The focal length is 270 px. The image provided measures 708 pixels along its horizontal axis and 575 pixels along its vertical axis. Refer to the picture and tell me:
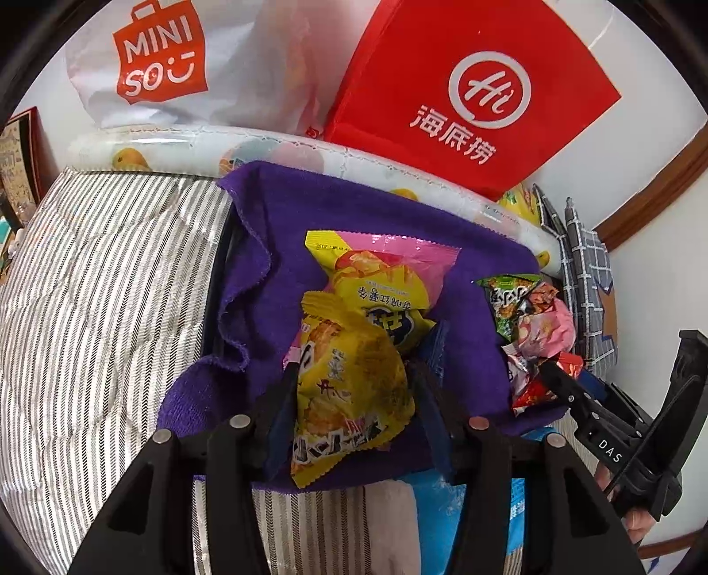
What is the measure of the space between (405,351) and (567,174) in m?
0.511

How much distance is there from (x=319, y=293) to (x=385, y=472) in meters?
0.101

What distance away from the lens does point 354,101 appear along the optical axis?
19.9cm

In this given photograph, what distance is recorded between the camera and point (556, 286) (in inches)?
14.95

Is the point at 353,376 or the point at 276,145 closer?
the point at 353,376

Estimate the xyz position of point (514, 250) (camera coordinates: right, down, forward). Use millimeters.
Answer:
(188, -62, 289)

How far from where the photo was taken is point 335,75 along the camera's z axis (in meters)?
0.236

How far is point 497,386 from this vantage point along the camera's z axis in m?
0.224

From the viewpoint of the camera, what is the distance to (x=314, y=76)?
0.655ft

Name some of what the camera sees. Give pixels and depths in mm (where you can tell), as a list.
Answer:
- yellow snack pack (354, 381): 98 mm
- purple towel (266, 283): 175 mm
- white Miniso bag (177, 67)

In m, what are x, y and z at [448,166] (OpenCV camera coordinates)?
(0.096, -0.146, 0.259)

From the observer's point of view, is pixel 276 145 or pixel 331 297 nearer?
pixel 331 297

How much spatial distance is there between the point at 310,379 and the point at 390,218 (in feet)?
0.581

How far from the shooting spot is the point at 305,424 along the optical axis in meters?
0.098

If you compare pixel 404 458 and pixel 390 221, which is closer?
pixel 404 458

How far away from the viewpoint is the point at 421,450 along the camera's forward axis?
0.523 ft

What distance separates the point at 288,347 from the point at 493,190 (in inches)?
11.40

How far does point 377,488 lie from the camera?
136 millimetres
